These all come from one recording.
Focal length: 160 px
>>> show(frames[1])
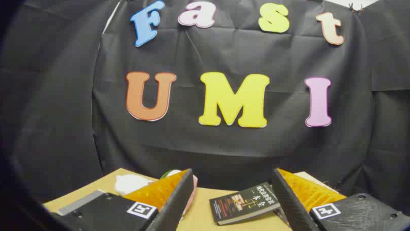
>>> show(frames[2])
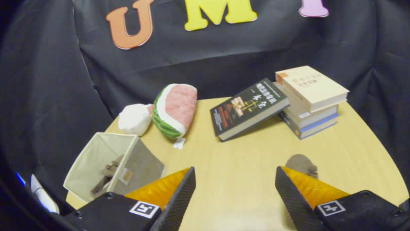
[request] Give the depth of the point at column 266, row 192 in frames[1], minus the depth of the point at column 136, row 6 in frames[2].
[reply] -0.107 m
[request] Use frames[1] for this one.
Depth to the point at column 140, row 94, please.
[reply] 0.927 m
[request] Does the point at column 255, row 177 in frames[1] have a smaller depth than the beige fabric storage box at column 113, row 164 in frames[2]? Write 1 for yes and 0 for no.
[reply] 0
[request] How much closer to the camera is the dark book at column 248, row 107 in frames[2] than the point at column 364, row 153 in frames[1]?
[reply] 0.118 m
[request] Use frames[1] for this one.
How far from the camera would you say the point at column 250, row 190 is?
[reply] 0.592 m
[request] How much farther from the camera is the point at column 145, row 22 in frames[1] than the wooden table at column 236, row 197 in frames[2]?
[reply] 0.552 m
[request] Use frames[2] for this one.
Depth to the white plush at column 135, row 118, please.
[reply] 0.622 m
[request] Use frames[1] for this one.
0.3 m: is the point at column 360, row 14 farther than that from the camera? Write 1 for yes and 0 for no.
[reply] 1
